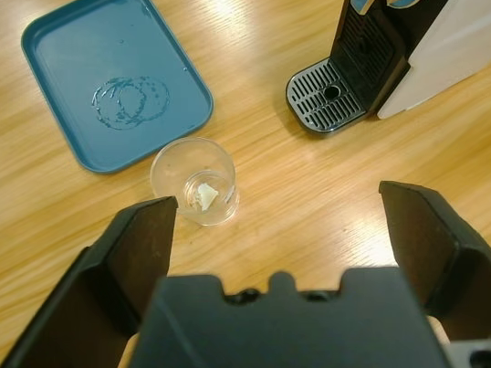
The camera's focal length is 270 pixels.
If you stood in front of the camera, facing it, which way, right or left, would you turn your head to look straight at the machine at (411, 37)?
left

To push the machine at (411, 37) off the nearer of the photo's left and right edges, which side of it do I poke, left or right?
left

